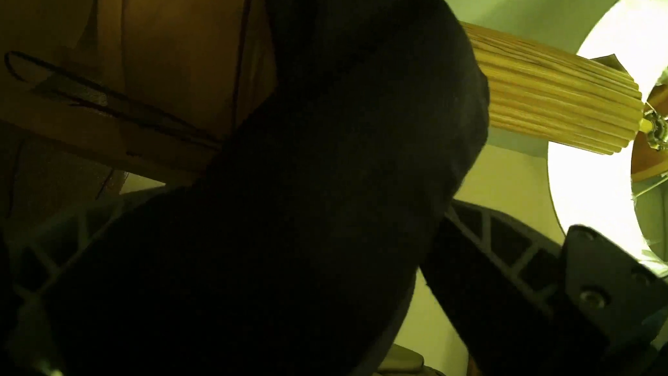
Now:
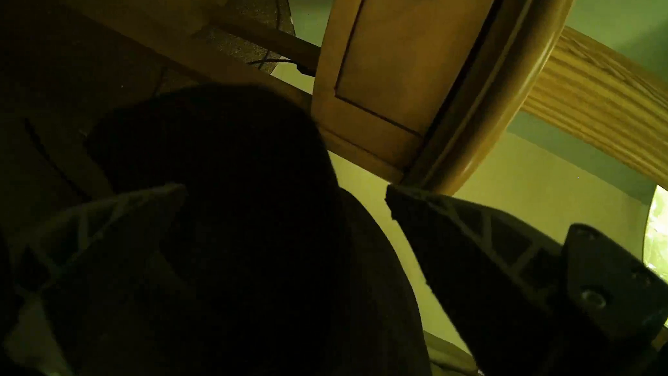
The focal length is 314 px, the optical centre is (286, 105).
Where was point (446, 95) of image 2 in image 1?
[230, 94]
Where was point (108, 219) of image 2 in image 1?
on the gripper
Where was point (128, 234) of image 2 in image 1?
on the gripper
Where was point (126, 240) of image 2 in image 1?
on the gripper
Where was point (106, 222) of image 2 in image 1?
on the gripper
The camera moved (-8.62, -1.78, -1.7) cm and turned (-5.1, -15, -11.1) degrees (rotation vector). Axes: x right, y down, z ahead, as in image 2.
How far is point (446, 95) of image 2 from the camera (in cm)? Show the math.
Match in image 1: (230, 94)
Lens distortion: small
Without the rotation = (230, 94) rotated by (5.1, 15, 11.1) degrees = (318, 64)
Parallax in x = 318 - 446 = -128 px
Pixels from centre = 318 - 286 = 32 px
Depth = (focal length * move right - pixels from centre * move ahead) / parallax = (314 * (-8.62) - 32 * (-1.7)) / (-128) = (-2706.68 - (-54.4)) / (-128) = -2652.28 / (-128) = 20.7 cm
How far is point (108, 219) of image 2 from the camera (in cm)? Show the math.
Match in image 1: it moves with the camera, so can't triangulate
Depth by eye ~ 7.5 cm
